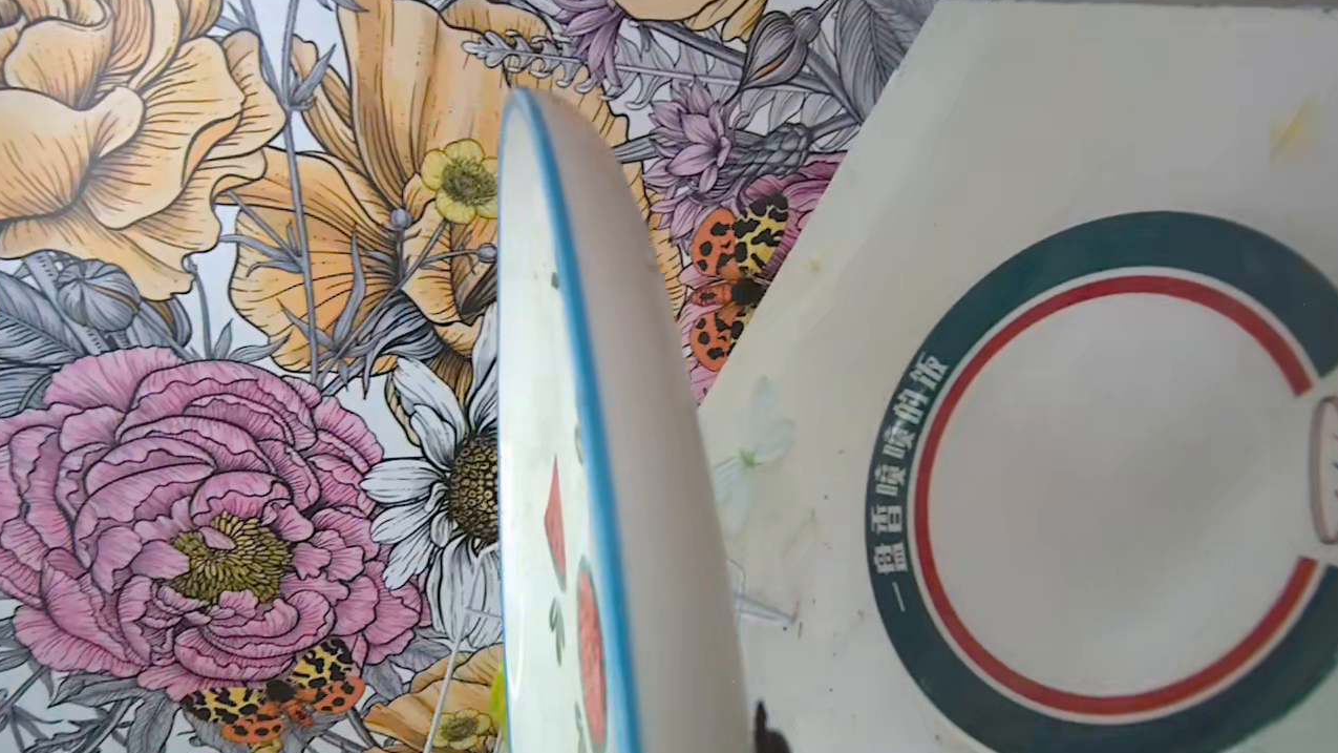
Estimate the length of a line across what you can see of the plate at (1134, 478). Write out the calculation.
True span ≈ 19.1 cm
Opposite edges: (978, 281), (1289, 709)
Apparent span = √((1289 - 978)² + (709 - 281)²) = 529 px
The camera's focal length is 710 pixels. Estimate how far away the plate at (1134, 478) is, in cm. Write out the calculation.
Depth = focal length · true span / apparent span = 710 · 19.1 / 529 = 25.6 cm
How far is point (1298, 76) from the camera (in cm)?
27.1
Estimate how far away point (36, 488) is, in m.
0.549
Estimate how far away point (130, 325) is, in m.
0.517
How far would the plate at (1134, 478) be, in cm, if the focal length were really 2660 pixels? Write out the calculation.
Depth = focal length · true span / apparent span = 2660 · 19.1 / 529 = 96.0 cm
